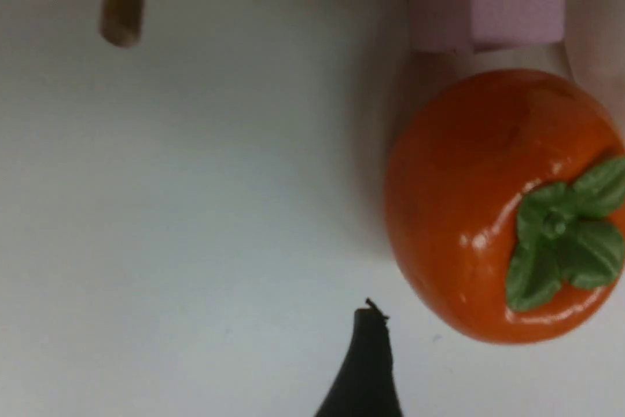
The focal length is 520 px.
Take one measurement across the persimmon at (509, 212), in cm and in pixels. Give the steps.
Actual size: about 7.8 cm
Opposite edges: (502, 71), (517, 343)
Apparent size = sqrt((517 - 502)^2 + (343 - 71)^2) = 272 px
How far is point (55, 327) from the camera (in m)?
0.165
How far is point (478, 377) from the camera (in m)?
0.246
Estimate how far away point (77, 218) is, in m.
0.160
